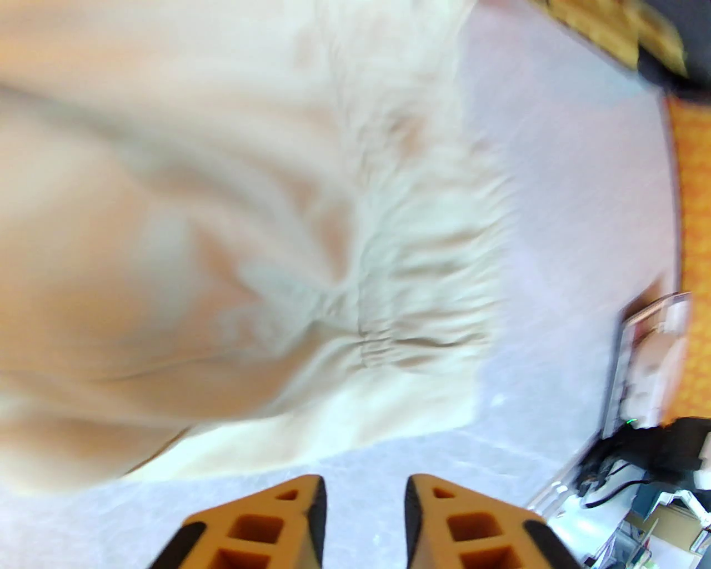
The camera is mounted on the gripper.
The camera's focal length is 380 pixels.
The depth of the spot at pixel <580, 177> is 219 mm.
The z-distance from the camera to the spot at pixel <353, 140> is 139 mm.
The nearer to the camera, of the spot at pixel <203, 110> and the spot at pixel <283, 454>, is the spot at pixel <203, 110>.
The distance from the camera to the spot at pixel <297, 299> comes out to 140 mm.
